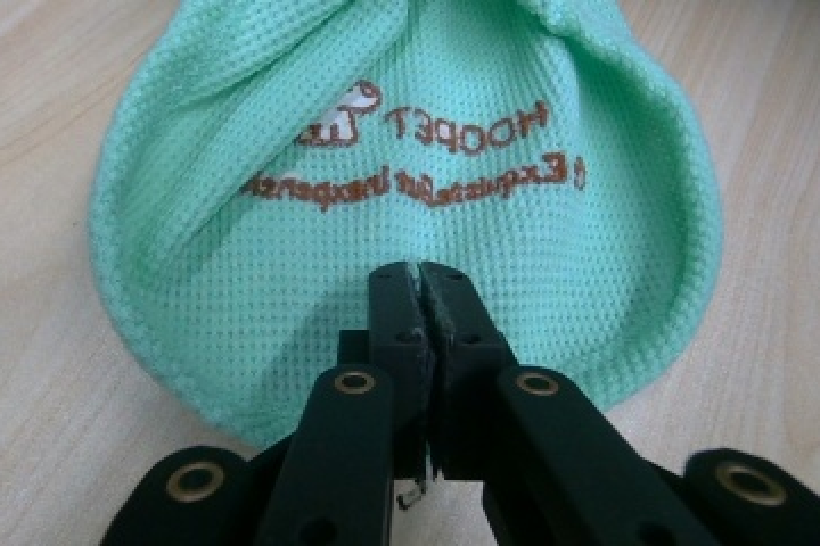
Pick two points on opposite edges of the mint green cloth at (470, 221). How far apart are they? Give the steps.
Physical size: about 13.0 cm
Edge pixels: (92, 221), (718, 221)
Size in the image = 718 - 92 = 626 px
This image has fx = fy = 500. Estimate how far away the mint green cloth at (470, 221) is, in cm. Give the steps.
Distance from the camera = focal length * physical size / size in the image = 500 * 13.0 / 626 = 10.4 cm
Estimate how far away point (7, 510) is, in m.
0.094
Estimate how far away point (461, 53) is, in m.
0.119
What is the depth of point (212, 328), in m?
0.092
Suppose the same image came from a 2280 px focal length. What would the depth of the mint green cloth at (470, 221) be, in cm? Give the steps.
Distance from the camera = focal length * physical size / size in the image = 2280 * 13.0 / 626 = 47.3 cm
